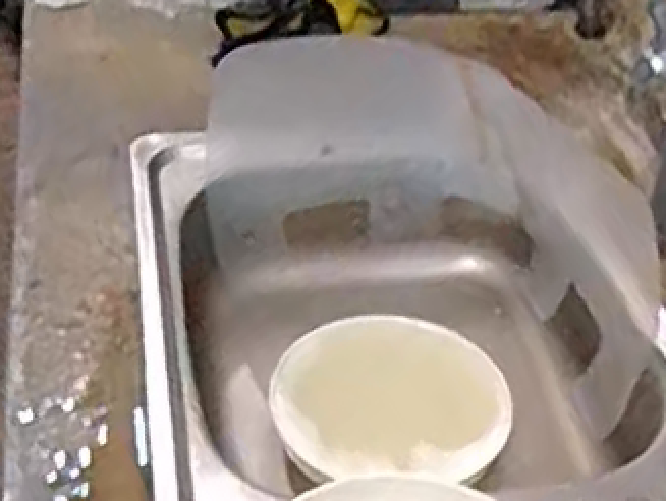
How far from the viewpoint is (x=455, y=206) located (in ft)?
3.315

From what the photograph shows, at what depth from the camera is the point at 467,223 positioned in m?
1.020

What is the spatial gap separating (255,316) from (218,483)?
0.315 metres

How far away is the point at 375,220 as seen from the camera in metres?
1.018

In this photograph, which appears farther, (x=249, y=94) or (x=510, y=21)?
(x=510, y=21)

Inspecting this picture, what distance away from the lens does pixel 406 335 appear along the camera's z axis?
0.893 m

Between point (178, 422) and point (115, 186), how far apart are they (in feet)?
0.839

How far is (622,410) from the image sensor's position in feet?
2.815

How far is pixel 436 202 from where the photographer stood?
3.293ft

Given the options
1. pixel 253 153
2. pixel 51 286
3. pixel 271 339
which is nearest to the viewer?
pixel 51 286

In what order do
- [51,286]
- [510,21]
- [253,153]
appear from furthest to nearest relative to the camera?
[510,21], [253,153], [51,286]

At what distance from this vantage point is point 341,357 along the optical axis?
90.4 centimetres

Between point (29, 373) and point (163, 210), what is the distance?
0.599ft

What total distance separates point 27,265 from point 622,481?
0.454 meters

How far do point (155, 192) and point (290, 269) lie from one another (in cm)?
15.4

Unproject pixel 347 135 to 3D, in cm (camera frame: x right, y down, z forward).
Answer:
(1.1, -9.3, 94.6)

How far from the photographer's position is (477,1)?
1.164 m

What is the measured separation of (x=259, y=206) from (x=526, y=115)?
0.237m

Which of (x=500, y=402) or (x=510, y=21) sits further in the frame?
(x=510, y=21)

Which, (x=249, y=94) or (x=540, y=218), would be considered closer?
(x=249, y=94)

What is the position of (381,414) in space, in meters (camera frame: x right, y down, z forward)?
(0.037, 0.125, 0.882)

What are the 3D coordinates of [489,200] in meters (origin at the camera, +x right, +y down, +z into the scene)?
(0.134, -0.042, 0.994)

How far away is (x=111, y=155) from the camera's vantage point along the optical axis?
0.980 meters
